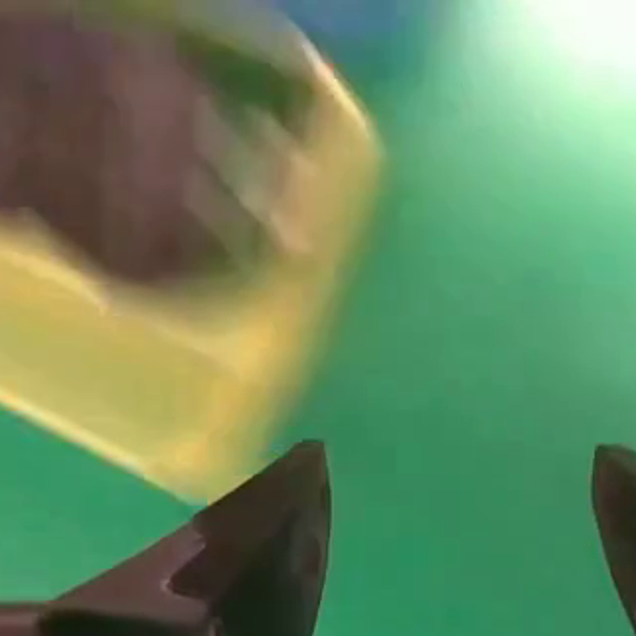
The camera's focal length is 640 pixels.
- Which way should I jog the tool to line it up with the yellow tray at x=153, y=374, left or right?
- That's left.
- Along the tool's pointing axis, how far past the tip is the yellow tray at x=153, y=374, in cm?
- About 12.0cm along the axis.
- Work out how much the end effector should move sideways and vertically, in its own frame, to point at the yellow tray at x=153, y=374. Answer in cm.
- It's 10.1cm to the left and 3.1cm down.
